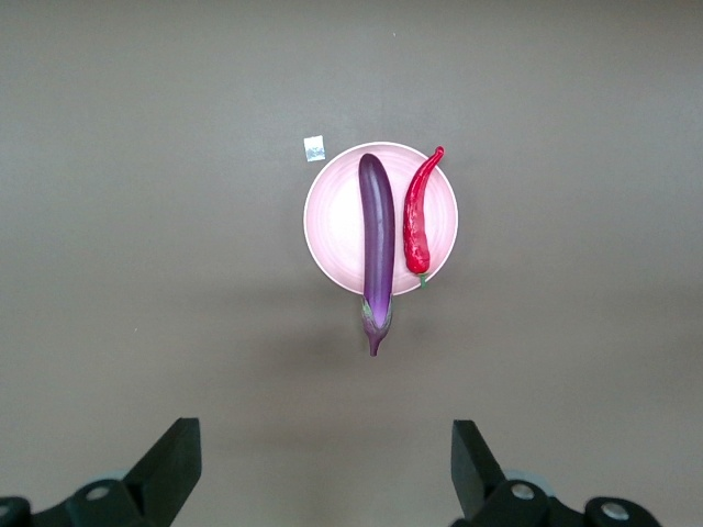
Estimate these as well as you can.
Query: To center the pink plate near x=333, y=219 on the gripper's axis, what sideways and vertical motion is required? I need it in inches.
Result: 0.7 inches to the left, 3.6 inches up
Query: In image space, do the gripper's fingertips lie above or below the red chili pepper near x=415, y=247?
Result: below
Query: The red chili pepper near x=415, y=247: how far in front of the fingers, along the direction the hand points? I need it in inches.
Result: 15.1 inches
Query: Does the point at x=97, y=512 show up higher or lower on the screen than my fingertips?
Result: lower
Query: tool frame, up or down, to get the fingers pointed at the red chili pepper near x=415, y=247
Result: up
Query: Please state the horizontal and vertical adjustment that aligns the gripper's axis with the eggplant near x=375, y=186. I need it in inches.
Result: 1.3 inches to the right, 5.1 inches up
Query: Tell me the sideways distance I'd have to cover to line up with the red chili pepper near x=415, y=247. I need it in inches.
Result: 3.4 inches to the right
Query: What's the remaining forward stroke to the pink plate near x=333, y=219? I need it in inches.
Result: 16.0 inches
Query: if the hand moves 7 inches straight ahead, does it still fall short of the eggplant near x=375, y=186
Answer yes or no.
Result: yes
